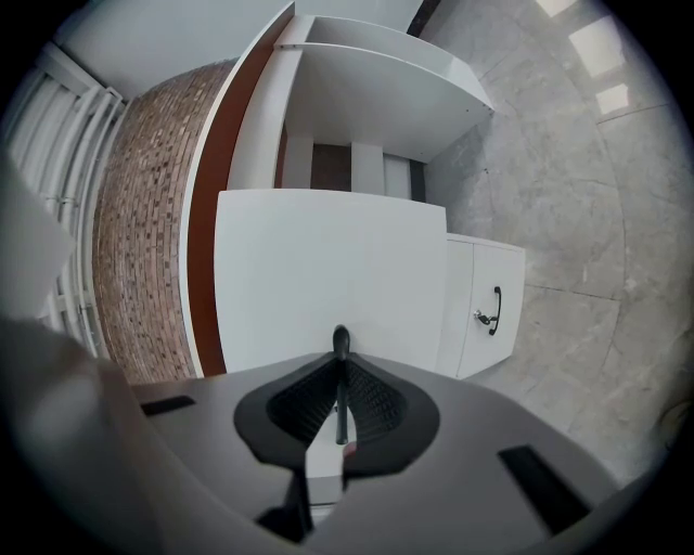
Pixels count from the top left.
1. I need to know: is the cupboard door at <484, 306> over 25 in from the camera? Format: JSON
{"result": false}
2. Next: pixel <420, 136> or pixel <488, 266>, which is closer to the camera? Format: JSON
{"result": "pixel <488, 266>"}
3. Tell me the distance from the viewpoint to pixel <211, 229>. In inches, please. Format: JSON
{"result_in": 7.3}
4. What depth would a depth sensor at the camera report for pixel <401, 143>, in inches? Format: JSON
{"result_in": 24.7}
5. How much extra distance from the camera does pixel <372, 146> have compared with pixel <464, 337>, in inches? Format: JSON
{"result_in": 14.3}
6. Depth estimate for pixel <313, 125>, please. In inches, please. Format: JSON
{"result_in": 21.0}
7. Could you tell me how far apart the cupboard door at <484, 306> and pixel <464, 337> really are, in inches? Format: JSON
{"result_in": 3.3}
